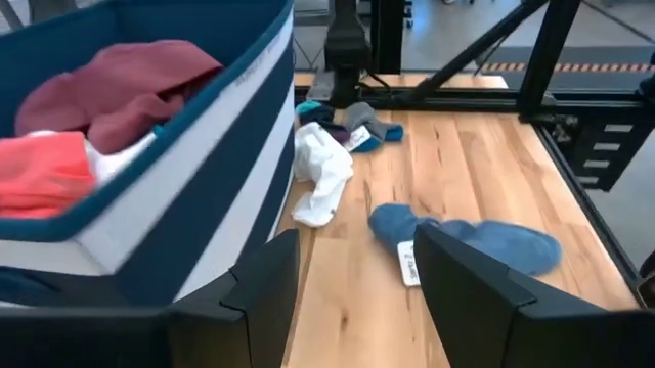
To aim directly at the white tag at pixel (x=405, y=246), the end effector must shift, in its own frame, down.
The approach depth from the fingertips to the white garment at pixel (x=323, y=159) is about 0.384 metres.
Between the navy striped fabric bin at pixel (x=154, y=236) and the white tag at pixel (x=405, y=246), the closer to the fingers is the navy striped fabric bin.
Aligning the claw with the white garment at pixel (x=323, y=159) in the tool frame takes 0.021 metres to the left and 0.075 metres down.
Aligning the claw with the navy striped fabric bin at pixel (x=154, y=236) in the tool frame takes 0.105 metres to the left and 0.030 metres down.
